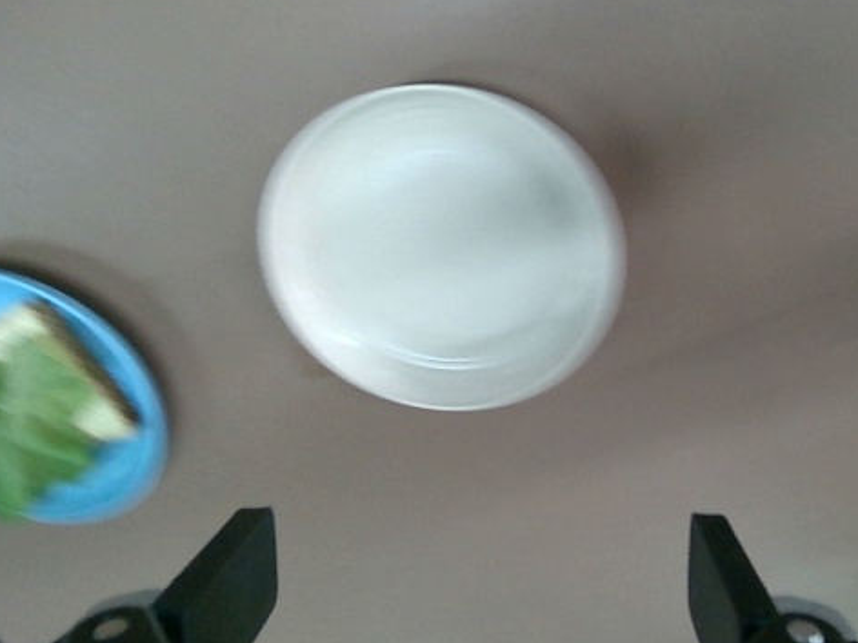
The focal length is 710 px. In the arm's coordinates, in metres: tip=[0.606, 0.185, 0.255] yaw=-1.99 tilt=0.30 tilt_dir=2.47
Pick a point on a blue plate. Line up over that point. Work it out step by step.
Blue plate: at (122, 453)
Where the gripper would land: (544, 202)
Gap right in the picture ≈ -0.289 m
Gap up in the picture ≈ -0.181 m
Picture right, in the arm's axes = (cos(yaw), sin(yaw)) = (cos(-1.99), sin(-1.99)) = (-0.407, -0.913)
Picture up, in the arm's axes = (-sin(yaw), cos(yaw)) = (0.913, -0.407)
Move = gap right × picture right + gap up × picture up = -0.289 × (-0.407, -0.913) + (-0.181) × (0.913, -0.407) = (-0.048, 0.338) m
Target = tip + move = (0.606, 0.185) + (-0.048, 0.338) = (0.558, 0.523) m
Distance to move = √((-0.048)² + 0.338²) = 0.341 m
Already lined up (within 0.02 m)? 0.341 ≥ 0.02, so no
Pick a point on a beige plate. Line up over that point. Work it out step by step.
Beige plate: at (442, 247)
Where the gripper would land: (544, 202)
Gap right in the picture ≈ -0.059 m
Gap up in the picture ≈ -0.030 m
Picture right, in the arm's axes = (cos(yaw), sin(yaw)) = (cos(-1.99), sin(-1.99)) = (-0.407, -0.913)
Picture up, in the arm's axes = (-sin(yaw), cos(yaw)) = (0.913, -0.407)
Move = gap right × picture right + gap up × picture up = -0.059 × (-0.407, -0.913) + (-0.030) × (0.913, -0.407) = (-0.003, 0.066) m
Target = tip + move = (0.606, 0.185) + (-0.003, 0.066) = (0.603, 0.251) m
Distance to move = √((-0.003)² + 0.066²) = 0.066 m
Already lined up (within 0.02 m)? 0.066 ≥ 0.02, so no
